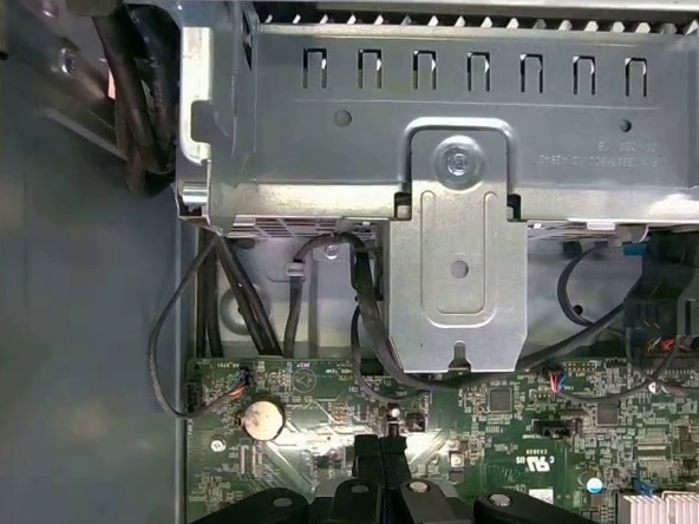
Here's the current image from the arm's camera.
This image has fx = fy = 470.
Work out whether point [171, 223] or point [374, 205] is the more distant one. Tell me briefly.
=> Of point [171, 223] and point [374, 205], the one farther from the camera is point [171, 223].
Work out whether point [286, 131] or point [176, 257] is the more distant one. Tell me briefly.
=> Of point [286, 131] and point [176, 257], the one farther from the camera is point [176, 257].
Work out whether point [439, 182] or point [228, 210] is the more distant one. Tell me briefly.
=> Of point [439, 182] and point [228, 210], the one farther from the camera is point [439, 182].
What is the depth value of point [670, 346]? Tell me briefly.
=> Along the camera's viewing axis, point [670, 346] is 23.9 cm out.
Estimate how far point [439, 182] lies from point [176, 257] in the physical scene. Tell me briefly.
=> The Euclidean distance from point [176, 257] to point [439, 182] measures 13.7 cm.
